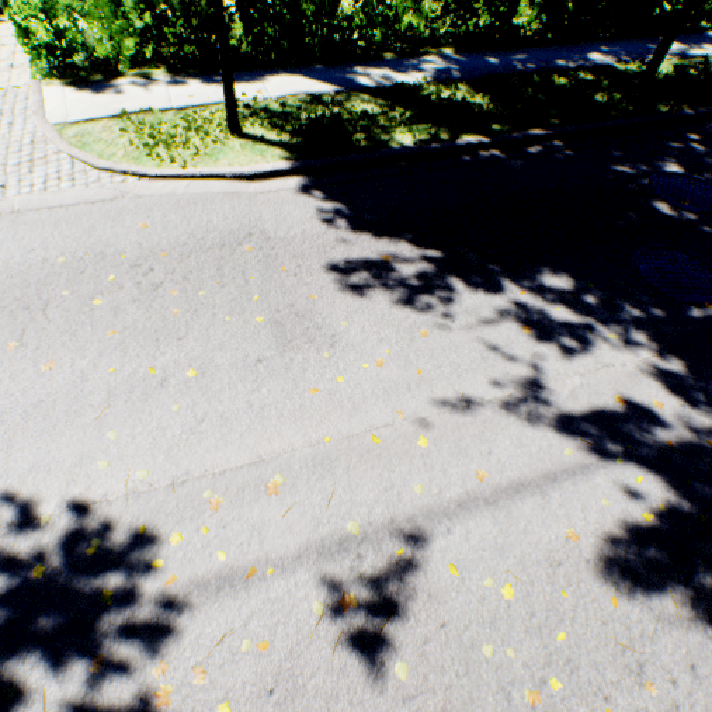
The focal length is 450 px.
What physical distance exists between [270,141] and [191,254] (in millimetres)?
2712

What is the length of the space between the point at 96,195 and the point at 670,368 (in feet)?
24.7

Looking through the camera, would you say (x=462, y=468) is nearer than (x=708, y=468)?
Yes

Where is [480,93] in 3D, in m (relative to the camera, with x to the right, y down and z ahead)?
(2.28, -4.84, 8.73)

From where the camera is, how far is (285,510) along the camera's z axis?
3.84 metres

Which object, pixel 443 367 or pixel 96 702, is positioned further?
pixel 443 367

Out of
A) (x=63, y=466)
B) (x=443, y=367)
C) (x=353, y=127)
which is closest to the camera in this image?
(x=63, y=466)

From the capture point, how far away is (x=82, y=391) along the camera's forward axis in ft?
14.1

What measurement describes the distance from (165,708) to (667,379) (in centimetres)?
565

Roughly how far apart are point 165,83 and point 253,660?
893 cm

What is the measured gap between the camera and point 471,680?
3.27 metres

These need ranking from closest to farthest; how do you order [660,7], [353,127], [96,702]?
[96,702], [353,127], [660,7]

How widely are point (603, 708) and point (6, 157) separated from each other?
9289 millimetres

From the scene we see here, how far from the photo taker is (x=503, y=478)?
425 cm

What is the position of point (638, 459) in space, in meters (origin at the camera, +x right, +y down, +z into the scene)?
(2.71, 1.02, 4.52)

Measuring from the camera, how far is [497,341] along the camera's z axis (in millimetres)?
5250

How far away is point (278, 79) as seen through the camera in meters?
8.41

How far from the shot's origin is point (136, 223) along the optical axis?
5.82 m

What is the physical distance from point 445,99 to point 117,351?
23.7 ft

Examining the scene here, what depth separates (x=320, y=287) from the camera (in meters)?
5.50

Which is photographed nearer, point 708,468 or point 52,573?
point 52,573

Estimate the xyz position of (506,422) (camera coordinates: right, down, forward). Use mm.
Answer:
(1496, 676, 4621)

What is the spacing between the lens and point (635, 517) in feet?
13.6
